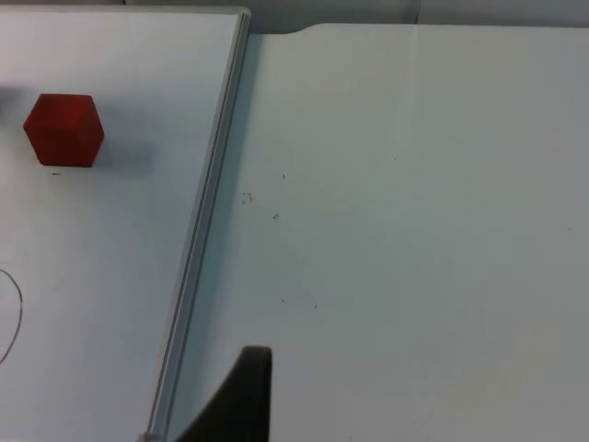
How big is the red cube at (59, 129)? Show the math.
Physical span ≈ 7.1 cm
Edge pixels: (24, 128), (102, 131)
Span in pixels = √((102 − 24)² + (131 − 128)²) = 78 px
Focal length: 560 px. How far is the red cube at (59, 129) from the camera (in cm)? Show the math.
Distance from the camera = focal length × physical span / span in pixels = 560 × 7.1 / 78 = 51.0 cm
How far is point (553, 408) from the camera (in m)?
0.391
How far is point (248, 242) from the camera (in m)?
0.495
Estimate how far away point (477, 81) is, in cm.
63.8
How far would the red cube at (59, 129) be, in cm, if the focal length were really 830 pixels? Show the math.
Distance from the camera = focal length × physical span / span in pixels = 830 × 7.1 / 78 = 75.6 cm
